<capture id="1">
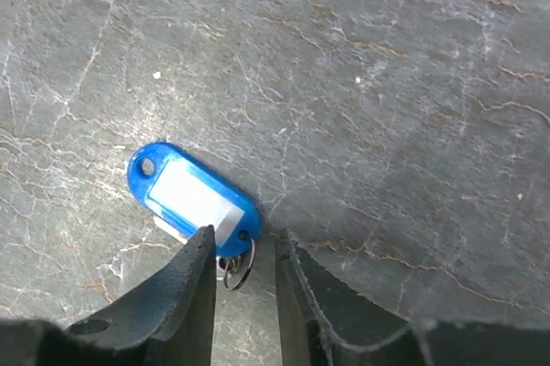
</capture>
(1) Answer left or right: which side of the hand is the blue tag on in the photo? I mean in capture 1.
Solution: Left.
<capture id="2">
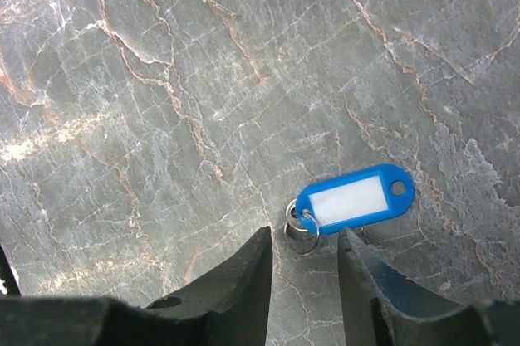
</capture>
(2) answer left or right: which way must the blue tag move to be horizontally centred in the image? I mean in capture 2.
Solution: Left.
